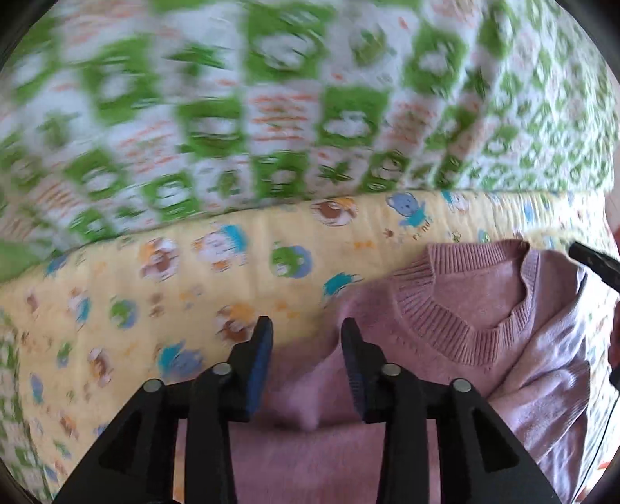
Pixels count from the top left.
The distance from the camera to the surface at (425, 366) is 0.146 metres.
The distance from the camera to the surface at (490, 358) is 0.148 metres.
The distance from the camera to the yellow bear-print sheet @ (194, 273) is 0.160 metres.
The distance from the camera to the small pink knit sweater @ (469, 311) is 0.169 metres.
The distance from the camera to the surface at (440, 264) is 0.179 metres.
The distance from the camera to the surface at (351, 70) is 0.097 metres.
